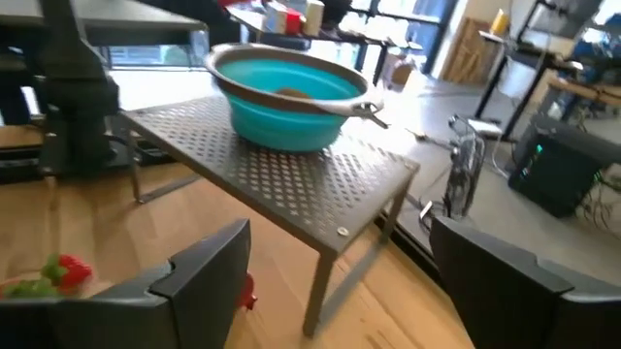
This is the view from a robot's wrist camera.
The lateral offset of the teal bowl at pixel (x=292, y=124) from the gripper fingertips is 3.6 cm left.
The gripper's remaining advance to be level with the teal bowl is 22.2 cm.
